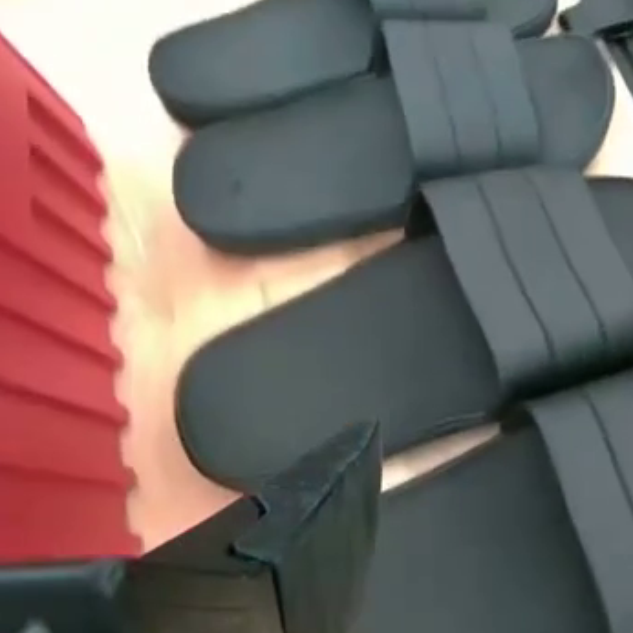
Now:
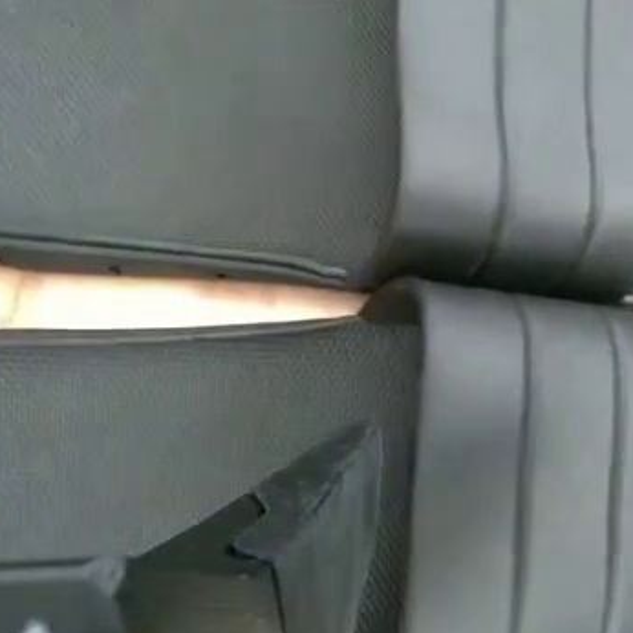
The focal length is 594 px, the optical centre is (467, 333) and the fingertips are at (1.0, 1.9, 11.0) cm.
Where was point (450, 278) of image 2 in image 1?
[543, 391]
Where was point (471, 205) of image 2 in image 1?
[533, 351]
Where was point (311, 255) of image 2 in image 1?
[462, 410]
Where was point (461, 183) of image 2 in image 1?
[523, 342]
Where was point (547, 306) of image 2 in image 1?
[600, 384]
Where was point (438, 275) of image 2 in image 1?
[535, 392]
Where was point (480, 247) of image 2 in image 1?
[549, 369]
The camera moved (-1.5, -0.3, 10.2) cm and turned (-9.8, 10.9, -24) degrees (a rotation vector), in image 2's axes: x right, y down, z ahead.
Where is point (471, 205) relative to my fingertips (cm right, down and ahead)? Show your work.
In image 1: (533, 351)
Lens distortion: small
With the camera's turn undone = (533, 351) rotated by (9.8, -10.9, 24) degrees = (431, 254)
Shift in y = 254 - 205 = 49 px
Pixels from centre = 254 - 333 = -79 px
Depth = (focal length * move down - pixels from centre * move ahead) / shift = (594 * (-0.3) - (-79) * 10.2) / 49 = (-178.2 - (-805.8)) / 49 = 627.6 / 49 = 12.8 cm
Right of the camera = (x - centre x) * depth / focal length = (471 - 467) * 12.8 / 594 = 0.1 cm
Down from the camera = (y - centre y) * depth / focal length = (205 - 333) * 12.8 / 594 = -2.8 cm
Offset = (right, down, depth) - fingertips = (0.1, -2.8, 12.8) - (1.0, 1.9, 11.0) = (-0.9, -4.7, 1.8) cm
If I closed now, would that point be between the fingertips? no
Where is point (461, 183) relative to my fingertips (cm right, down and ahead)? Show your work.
In image 1: (523, 342)
Lens distortion: small
With the camera's turn undone = (523, 342) rotated by (9.8, -10.9, 24) degrees = (425, 241)
Shift in y = 241 - 183 = 58 px
Pixels from centre = 241 - 333 = -92 px
Depth = (focal length * move down - pixels from centre * move ahead) / shift = (594 * (-0.3) - (-92) * 10.2) / 58 = (-178.2 - (-938.4)) / 58 = 760.2 / 58 = 13.1 cm
Right of the camera = (x - centre x) * depth / focal length = (461 - 467) * 13.1 / 594 = -0.1 cm
Down from the camera = (y - centre y) * depth / focal length = (183 - 333) * 13.1 / 594 = -3.3 cm
Offset = (right, down, depth) - fingertips = (-0.1, -3.3, 13.1) - (1.0, 1.9, 11.0) = (-1.1, -5.2, 2.1) cm
If I closed now, would that point be between the fingertips? no
